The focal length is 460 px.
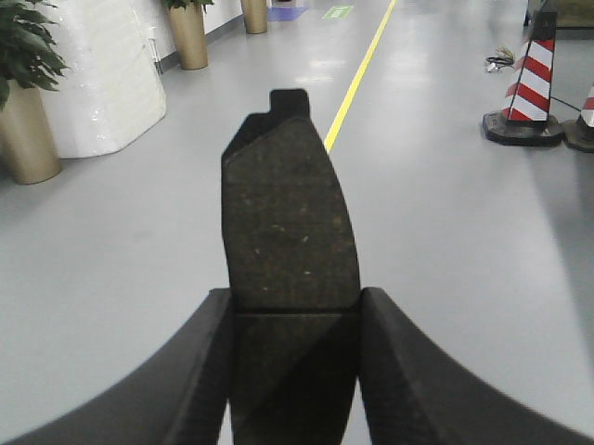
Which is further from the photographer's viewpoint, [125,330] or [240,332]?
[125,330]

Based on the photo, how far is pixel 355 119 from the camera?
2841 mm

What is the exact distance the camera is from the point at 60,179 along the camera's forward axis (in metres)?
2.448

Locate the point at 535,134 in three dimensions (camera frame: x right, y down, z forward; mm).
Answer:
(1219, -369, 2349)

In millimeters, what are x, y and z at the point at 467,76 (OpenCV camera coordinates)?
(1249, -953, 3351)

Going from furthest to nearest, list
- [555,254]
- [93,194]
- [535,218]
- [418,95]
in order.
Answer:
1. [418,95]
2. [93,194]
3. [535,218]
4. [555,254]

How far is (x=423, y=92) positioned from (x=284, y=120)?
10.603ft

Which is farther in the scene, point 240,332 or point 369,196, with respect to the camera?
point 369,196

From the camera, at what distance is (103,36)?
247.9 cm

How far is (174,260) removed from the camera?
176.8 cm

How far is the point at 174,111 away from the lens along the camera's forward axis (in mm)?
3186

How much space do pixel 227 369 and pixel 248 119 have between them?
6.9cm

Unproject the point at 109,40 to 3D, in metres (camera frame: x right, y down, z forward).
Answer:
(-1.013, -0.913, 2.524)

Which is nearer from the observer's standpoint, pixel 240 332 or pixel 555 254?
pixel 240 332

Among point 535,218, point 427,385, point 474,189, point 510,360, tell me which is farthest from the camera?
point 474,189

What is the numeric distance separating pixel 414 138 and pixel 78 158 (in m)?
1.907

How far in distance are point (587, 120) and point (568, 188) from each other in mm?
549

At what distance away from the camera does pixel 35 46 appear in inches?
80.50

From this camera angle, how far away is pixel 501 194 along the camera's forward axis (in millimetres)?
2018

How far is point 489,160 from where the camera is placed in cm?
227.8

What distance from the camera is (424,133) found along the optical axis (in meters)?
2.593

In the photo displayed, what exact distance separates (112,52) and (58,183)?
2.563 ft

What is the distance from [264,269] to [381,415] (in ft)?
0.157
